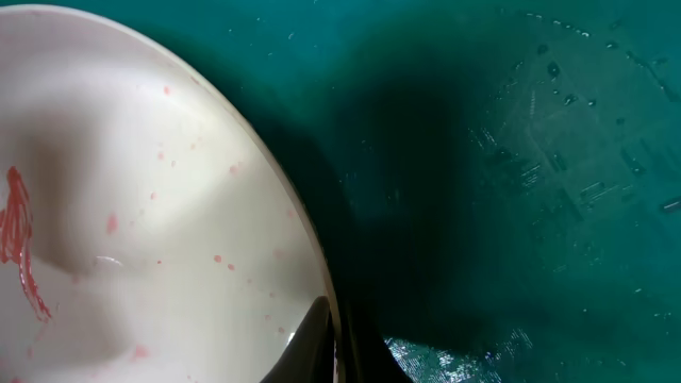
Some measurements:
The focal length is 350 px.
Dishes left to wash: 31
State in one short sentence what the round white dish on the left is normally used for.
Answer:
It is normally used for holding or serving food.
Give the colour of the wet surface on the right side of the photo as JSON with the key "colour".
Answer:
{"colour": "teal"}
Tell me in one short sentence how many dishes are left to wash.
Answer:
There are 31 dishes left to wash.
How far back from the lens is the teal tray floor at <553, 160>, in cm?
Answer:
Around 8.0 centimeters.
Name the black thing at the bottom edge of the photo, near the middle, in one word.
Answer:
Gripper
